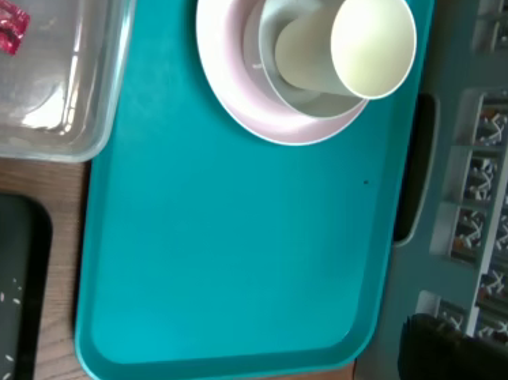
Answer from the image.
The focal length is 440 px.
Prompt: Which sideways direction, as seen in the image, moves the gripper toward the teal tray located at (239,236)?
Response: right

Prompt: do the fingertips undershoot the teal tray located at (239,236) when the gripper goes 330 millimeters forward?
Response: No.

